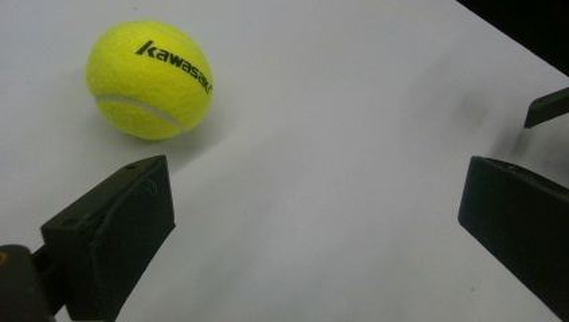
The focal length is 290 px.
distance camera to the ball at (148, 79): 14.1cm
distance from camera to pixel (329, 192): 20.7cm
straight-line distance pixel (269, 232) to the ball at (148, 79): 10.9cm
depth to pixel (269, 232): 18.2cm
